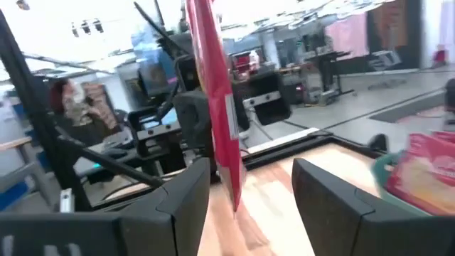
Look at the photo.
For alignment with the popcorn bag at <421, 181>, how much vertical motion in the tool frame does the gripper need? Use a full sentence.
In the end effector frame, the vertical misalignment between the approach axis and the popcorn bag at <421, 181> is 11.8 centimetres down.
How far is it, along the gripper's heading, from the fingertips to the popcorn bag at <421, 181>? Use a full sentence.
Measured along the approach axis, the fingertips are short of the popcorn bag at <421, 181> by 16.7 centimetres.
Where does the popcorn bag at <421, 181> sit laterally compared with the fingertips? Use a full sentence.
The TCP must translate sideways to align with the popcorn bag at <421, 181>, by 24.6 centimetres to the right.
